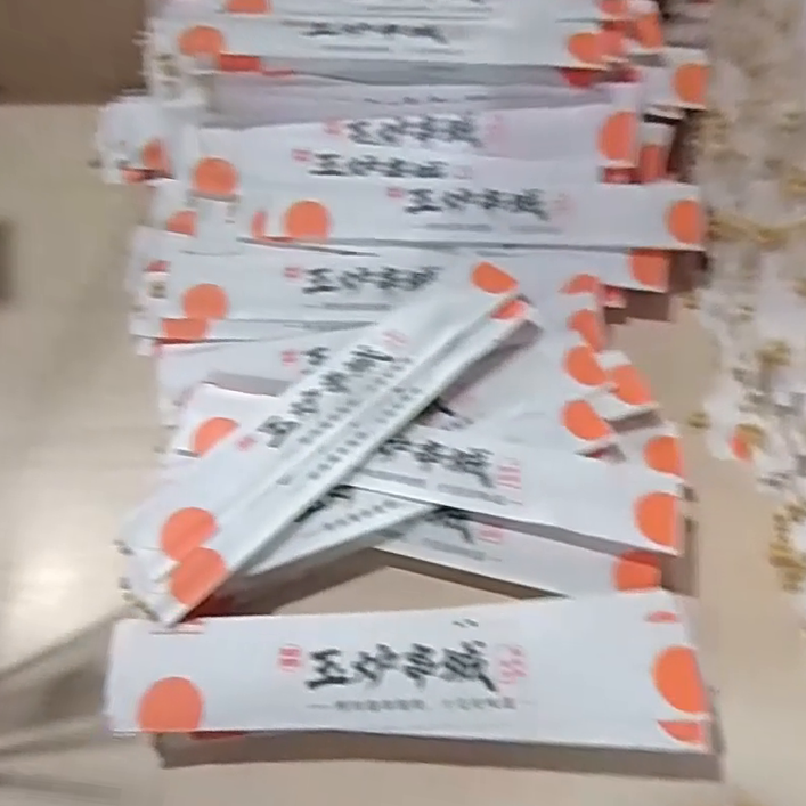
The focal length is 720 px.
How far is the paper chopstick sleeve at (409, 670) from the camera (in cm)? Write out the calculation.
Opposite edges: (108, 670), (702, 674)
Physical size ≈ 28.7 cm
Apparent size = √((702 − 108)² + (674 − 670)²) = 594 px
Distance from the camera = focal length × physical size ÷ apparent size = 720 × 28.7 ÷ 594 = 34.8 cm
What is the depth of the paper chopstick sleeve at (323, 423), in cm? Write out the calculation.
Opposite edges: (126, 594), (499, 268)
Physical size ≈ 28.6 cm
Apparent size = √((499 − 126)² + (594 − 268)²) = 495 px
Distance from the camera = focal length × physical size ÷ apparent size = 720 × 28.6 ÷ 495 = 41.6 cm
